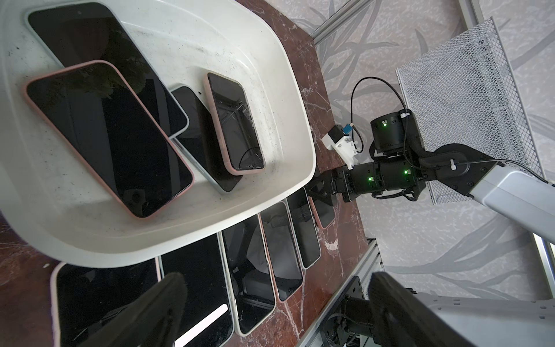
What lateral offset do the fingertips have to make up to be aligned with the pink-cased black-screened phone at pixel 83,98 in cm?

18.2 to the left

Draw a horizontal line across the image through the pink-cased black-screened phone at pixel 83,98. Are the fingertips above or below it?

below

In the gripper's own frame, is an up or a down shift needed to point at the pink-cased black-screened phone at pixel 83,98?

up

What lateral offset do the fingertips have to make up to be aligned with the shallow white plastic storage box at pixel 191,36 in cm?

13.1 to the left

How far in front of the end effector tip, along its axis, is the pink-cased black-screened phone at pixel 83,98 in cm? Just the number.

13.2

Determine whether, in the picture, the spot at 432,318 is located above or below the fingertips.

below

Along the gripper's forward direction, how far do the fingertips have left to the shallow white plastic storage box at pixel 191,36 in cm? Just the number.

29.6

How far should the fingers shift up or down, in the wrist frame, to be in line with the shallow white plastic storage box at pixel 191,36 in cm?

12.8 up

